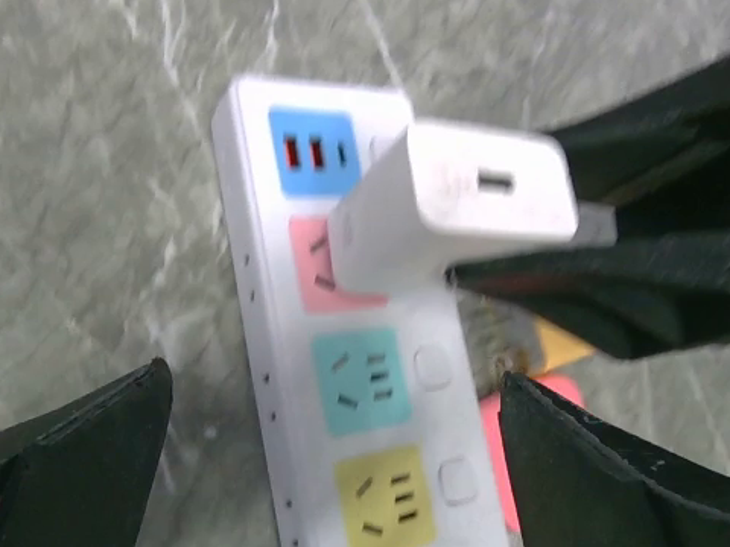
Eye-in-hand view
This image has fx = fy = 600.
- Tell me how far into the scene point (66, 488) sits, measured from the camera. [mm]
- 94 millimeters.
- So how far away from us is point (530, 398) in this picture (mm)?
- 123 millimeters.
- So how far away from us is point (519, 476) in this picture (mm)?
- 129 millimeters.
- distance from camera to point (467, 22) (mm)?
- 331 millimeters.
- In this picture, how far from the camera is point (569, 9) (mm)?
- 382 millimeters.
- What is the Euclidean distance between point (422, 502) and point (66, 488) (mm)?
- 133 millimeters.
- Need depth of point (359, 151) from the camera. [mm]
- 230 millimeters.
